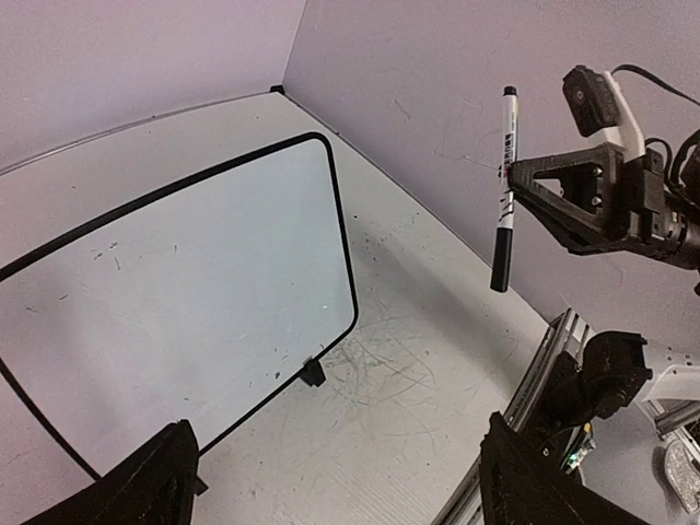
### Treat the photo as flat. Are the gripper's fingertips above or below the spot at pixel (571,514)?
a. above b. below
a. above

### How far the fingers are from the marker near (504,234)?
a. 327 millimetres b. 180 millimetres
b. 180 millimetres

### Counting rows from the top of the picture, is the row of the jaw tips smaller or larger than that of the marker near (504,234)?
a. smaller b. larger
b. larger

